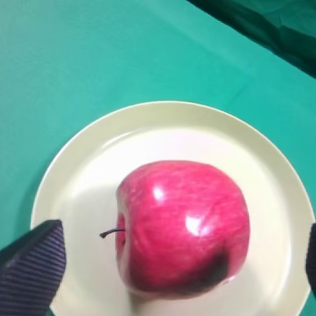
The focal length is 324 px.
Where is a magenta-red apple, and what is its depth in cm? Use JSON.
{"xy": [184, 226], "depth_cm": 13.2}
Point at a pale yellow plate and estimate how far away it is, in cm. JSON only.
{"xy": [274, 171], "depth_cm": 25.3}
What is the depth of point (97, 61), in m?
0.305
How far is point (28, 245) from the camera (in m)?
0.095
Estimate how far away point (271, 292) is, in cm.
20.6
